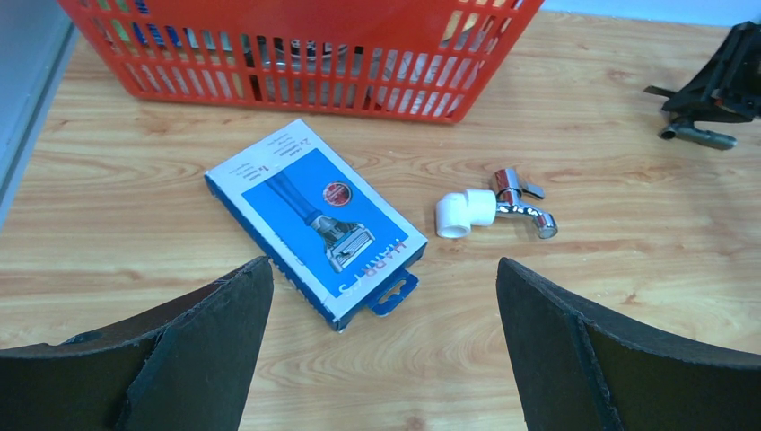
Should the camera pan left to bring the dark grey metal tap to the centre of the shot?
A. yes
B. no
B.
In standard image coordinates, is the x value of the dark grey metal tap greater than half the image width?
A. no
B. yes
B.
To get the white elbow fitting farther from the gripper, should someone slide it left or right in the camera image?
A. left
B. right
B.
